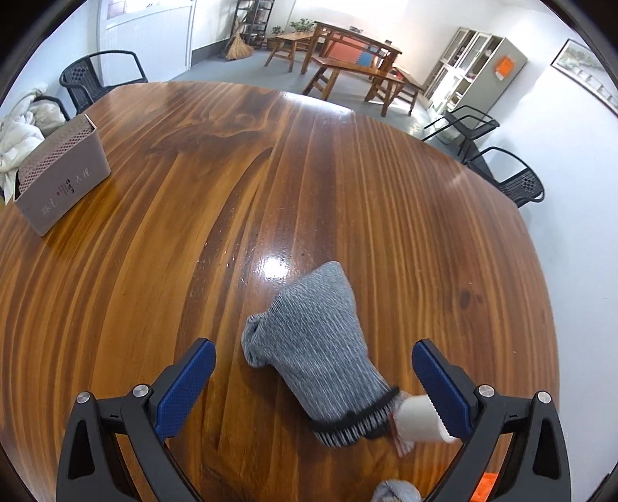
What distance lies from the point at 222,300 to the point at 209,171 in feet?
0.42

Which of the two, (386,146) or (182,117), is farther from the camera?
(386,146)

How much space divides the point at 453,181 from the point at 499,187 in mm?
1626

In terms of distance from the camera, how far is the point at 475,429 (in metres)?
0.05

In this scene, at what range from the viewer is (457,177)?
352 mm

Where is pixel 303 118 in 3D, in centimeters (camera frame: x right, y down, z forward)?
(-1.4, -21.4, 28.4)

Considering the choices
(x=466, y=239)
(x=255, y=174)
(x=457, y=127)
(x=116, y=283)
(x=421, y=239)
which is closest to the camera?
(x=116, y=283)

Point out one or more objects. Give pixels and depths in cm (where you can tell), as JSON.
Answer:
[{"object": "grey ribbed sock", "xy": [313, 355], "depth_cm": 10.6}, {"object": "wooden table", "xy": [348, 193], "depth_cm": 23.5}, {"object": "beige perforated box", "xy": [62, 178]}, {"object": "white roll", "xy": [419, 421], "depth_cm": 12.4}]

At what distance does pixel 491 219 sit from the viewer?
0.33 m

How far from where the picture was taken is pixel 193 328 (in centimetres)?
14.1

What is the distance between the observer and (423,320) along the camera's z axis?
19.5 centimetres

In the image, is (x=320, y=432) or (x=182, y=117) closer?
(x=320, y=432)

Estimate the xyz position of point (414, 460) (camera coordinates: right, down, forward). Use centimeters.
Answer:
(8.4, 15.6, 13.6)

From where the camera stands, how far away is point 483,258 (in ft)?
0.88

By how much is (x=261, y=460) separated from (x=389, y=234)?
0.22m

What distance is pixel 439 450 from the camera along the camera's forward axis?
144mm

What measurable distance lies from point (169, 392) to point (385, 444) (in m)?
0.16

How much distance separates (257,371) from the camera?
142 mm
